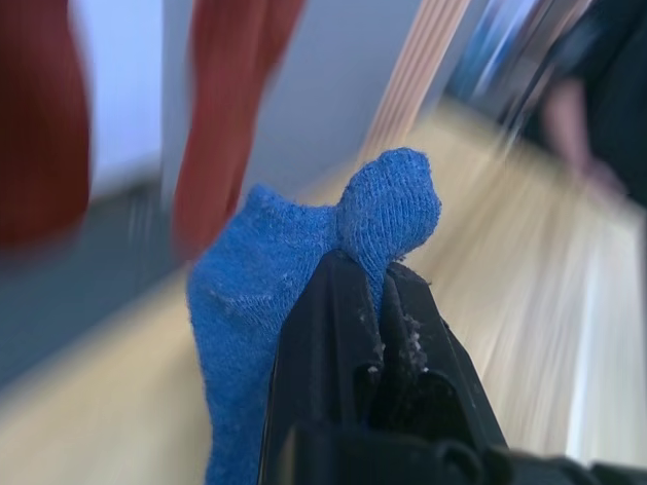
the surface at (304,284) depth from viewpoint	9.3 centimetres.
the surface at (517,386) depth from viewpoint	25.7 centimetres.
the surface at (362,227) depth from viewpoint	9.0 centimetres.
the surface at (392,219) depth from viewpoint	8.8 centimetres.
